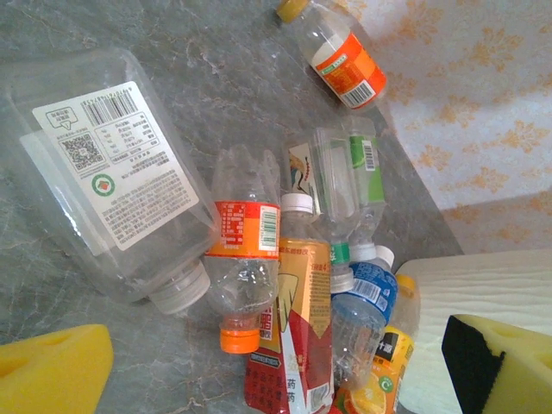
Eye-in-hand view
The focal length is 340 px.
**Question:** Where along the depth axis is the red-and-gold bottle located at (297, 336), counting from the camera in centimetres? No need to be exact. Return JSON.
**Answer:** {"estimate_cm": 26}

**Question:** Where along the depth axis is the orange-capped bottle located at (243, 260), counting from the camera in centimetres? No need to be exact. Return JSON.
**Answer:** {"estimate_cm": 25}

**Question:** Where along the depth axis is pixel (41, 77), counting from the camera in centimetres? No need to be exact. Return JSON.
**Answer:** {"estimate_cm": 17}

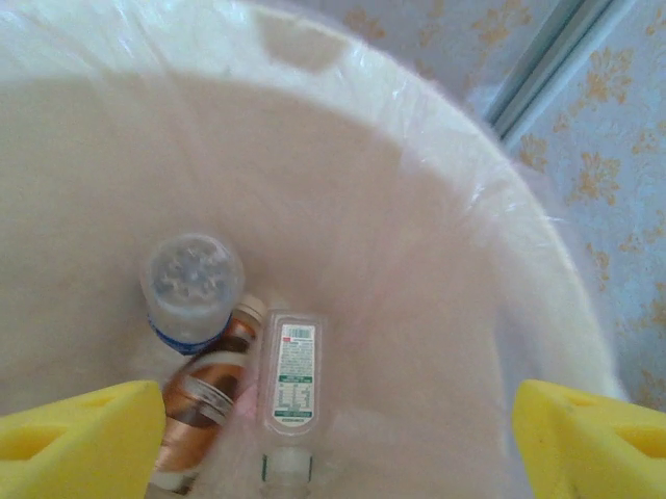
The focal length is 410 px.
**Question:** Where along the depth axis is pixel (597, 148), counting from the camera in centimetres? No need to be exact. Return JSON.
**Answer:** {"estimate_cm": 39}

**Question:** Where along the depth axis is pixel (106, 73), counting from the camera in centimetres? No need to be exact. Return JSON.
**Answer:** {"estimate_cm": 16}

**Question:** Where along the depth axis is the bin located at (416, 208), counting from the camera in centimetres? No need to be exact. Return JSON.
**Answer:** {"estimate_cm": 17}

